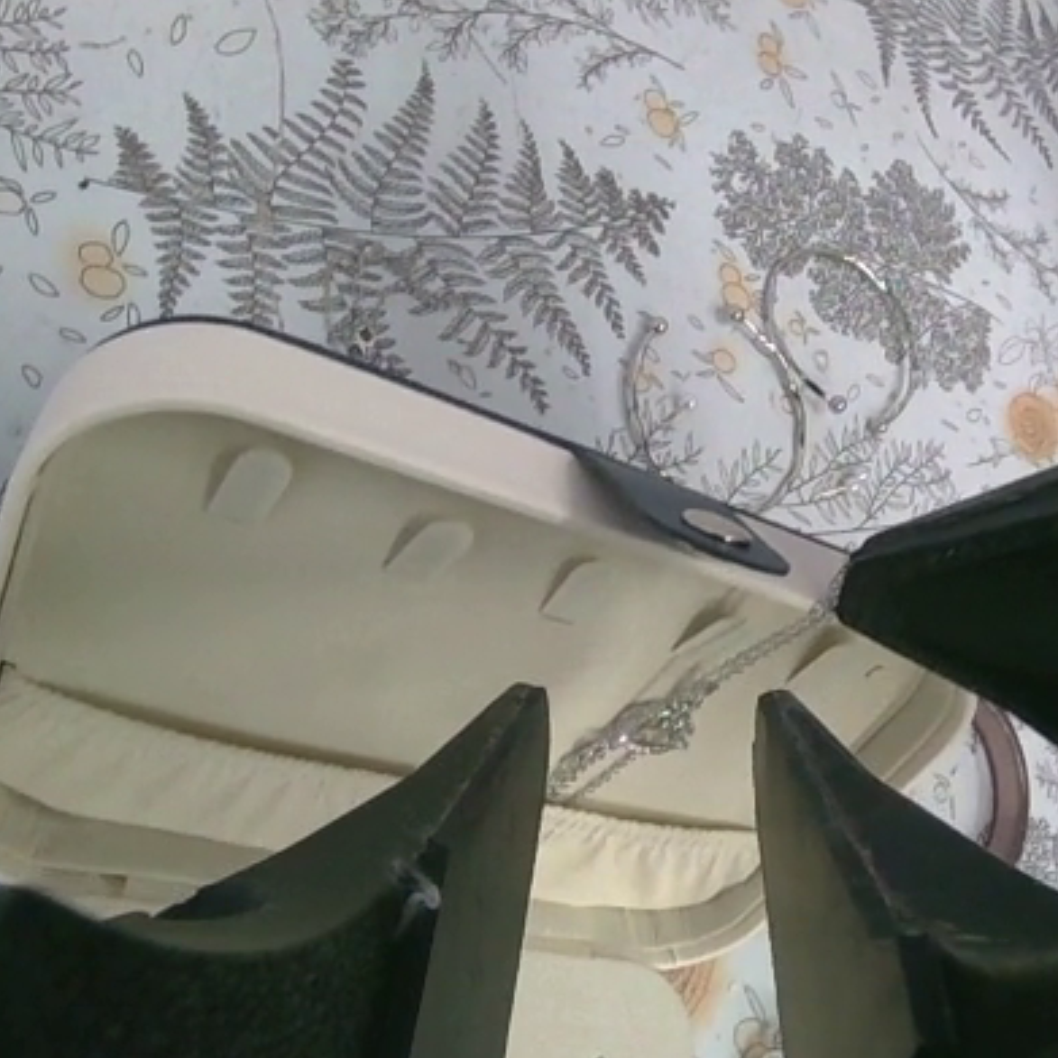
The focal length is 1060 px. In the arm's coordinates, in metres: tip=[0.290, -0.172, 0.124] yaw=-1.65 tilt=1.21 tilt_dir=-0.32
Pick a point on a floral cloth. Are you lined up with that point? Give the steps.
Floral cloth: pixel (450, 152)
Spot straight below the gripper: (370, 775)
Gap right in the image ≈ 0.008 m
Gap up in the image ≈ 0.169 m
Image right, in the arm's axes = (cos(yaw), sin(yaw)) = (cos(-1.65), sin(-1.65)) = (-0.079, -0.997)
Image up, in the arm's axes = (-sin(yaw), cos(yaw)) = (0.997, -0.079)
Move = gap right × image right + gap up × image up = 0.008 × (-0.079, -0.997) + 0.169 × (0.997, -0.079) = (0.168, -0.021) m
Target = tip + move = (0.290, -0.172) + (0.168, -0.021) = (0.458, -0.193) m
Length of the move = √(0.168² + (-0.021)²) = 0.169 m
Lined up (within 0.02 m)? 0.169 ≥ 0.02, so no
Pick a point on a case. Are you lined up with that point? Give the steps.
Case: pixel (274, 564)
Spot straight below the gripper: (370, 775)
Gap right in the image ≈ -0.045 m
Gap up in the image ≈ 0.023 m
Image right, in the arm's axes = (cos(yaw), sin(yaw)) = (cos(-1.65), sin(-1.65)) = (-0.079, -0.997)
Image up, in the arm's axes = (-sin(yaw), cos(yaw)) = (0.997, -0.079)
Move = gap right × image right + gap up × image up = -0.045 × (-0.079, -0.997) + 0.023 × (0.997, -0.079) = (0.026, 0.043) m
Target = tip + move = (0.290, -0.172) + (0.026, 0.043) = (0.316, -0.129) m
Length of the move = √(0.026² + 0.043²) = 0.050 m
Lined up (within 0.02 m)? 0.050 ≥ 0.02, so no
